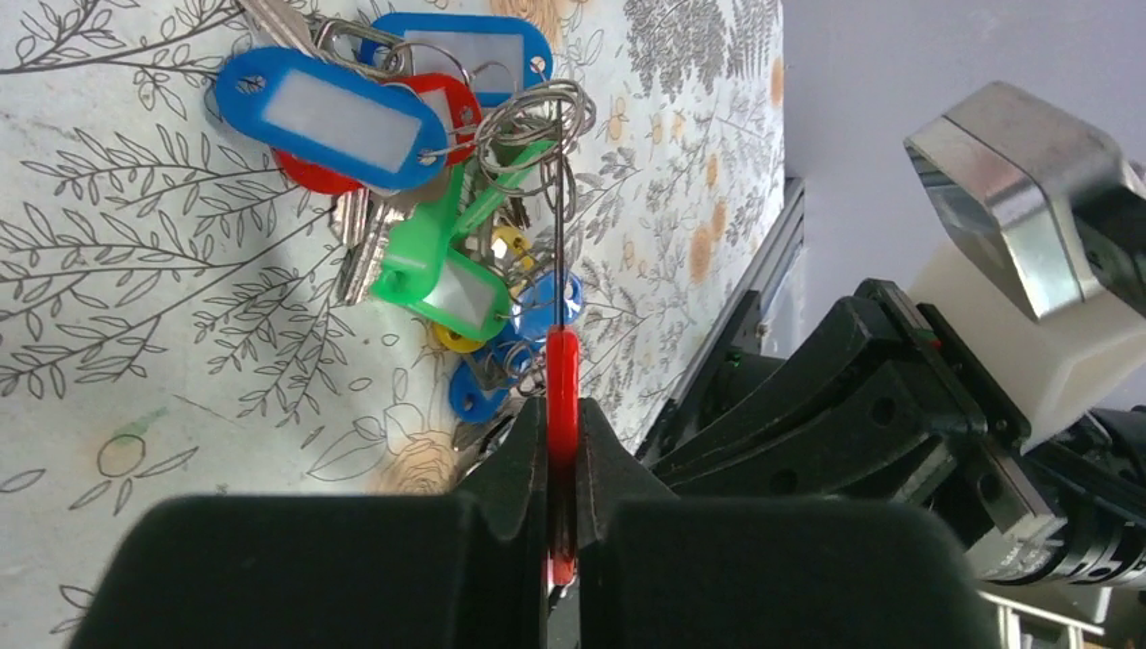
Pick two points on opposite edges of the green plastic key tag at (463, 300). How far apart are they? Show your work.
True span: about 2.1 cm
Edge pixels: (448, 327), (484, 268)
Apparent span = sqrt((484 - 448)^2 + (327 - 268)^2) = 69 px
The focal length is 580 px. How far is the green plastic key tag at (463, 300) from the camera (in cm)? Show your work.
Depth = focal length * true span / apparent span = 580 * 2.1 / 69 = 17.7 cm
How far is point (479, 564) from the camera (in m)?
0.047
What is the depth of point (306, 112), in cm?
12.3
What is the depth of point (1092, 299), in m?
0.122
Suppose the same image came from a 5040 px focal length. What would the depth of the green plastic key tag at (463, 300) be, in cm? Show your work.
Depth = focal length * true span / apparent span = 5040 * 2.1 / 69 = 153.4 cm
